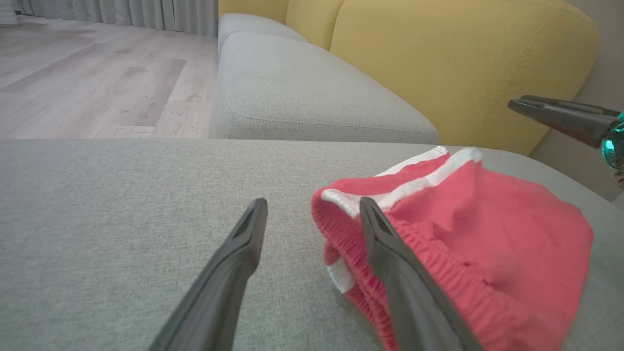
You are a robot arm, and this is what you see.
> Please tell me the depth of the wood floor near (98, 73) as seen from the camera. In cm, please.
~133.1 cm.
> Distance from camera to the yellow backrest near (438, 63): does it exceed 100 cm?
Nope.
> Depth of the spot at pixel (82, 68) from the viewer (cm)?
~135.6 cm.
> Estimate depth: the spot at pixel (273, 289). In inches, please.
~5.5 in.
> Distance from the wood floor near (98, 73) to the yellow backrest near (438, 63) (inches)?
~69.6 in.
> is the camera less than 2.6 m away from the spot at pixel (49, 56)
Yep.
